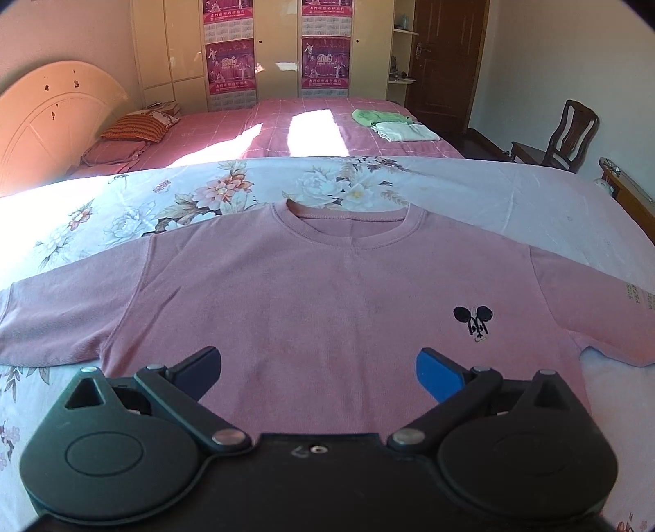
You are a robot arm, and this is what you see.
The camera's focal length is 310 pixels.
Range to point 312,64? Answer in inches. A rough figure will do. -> 78in or so.
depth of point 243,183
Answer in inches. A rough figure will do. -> Depth: 18in.
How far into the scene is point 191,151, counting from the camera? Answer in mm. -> About 1279mm.
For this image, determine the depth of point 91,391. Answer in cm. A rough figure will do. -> Maybe 7cm.
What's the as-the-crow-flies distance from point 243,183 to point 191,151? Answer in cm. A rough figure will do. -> Somewhere around 106cm.
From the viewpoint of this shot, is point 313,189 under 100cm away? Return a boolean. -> true
